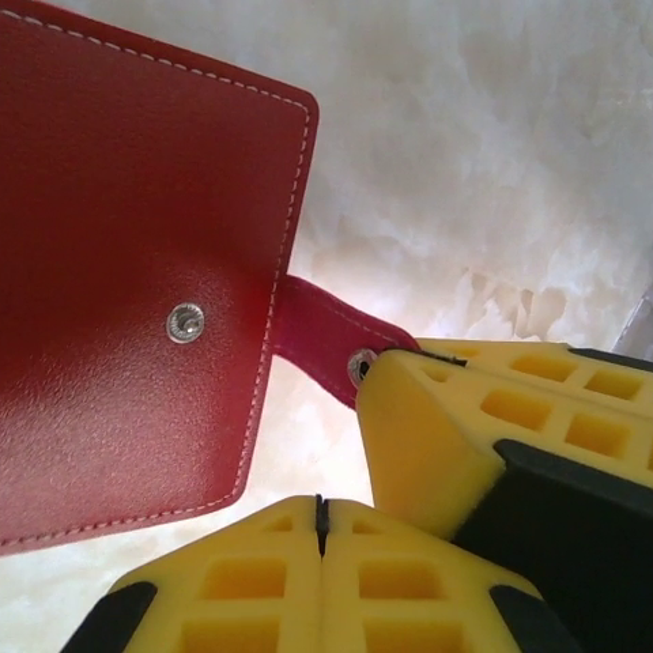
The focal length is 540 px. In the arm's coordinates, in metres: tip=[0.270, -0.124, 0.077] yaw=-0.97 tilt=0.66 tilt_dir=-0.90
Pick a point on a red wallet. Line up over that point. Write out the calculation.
Red wallet: pixel (99, 180)
Where the gripper would land: (204, 411)
Error right in the picture ≈ -0.016 m
Error up in the picture ≈ 0.055 m
Picture right, in the arm's axes = (cos(yaw), sin(yaw)) = (cos(-0.97), sin(-0.97)) = (0.565, -0.825)
Picture up, in the arm's axes = (-sin(yaw), cos(yaw)) = (0.825, 0.565)
Move = error right × picture right + error up × picture up = -0.016 × (0.565, -0.825) + 0.055 × (0.825, 0.565) = (0.036, 0.044) m
Target = tip + move = (0.270, -0.124) + (0.036, 0.044) = (0.306, -0.080) m
Length of the move = √(0.036² + 0.044²) = 0.057 m
Already lined up (within 0.02 m)? 0.057 ≥ 0.02, so no
